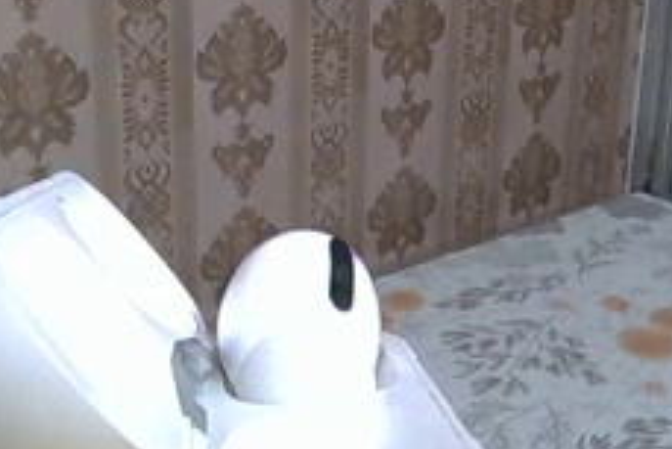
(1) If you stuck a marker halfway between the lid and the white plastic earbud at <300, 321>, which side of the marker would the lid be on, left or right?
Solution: left
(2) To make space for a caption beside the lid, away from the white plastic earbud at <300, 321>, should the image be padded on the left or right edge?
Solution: left
